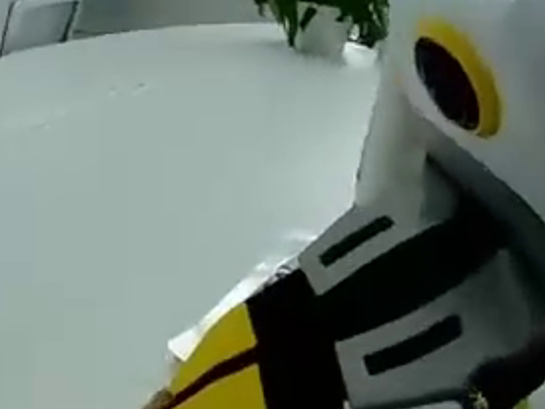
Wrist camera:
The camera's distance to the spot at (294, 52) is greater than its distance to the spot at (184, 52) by fifteen centimetres.
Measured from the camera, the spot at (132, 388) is fourteen centimetres away.
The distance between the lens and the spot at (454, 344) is nine centimetres.
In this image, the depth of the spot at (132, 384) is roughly fourteen centimetres.
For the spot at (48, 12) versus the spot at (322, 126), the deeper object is the spot at (48, 12).
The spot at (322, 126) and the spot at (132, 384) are thirty-six centimetres apart.
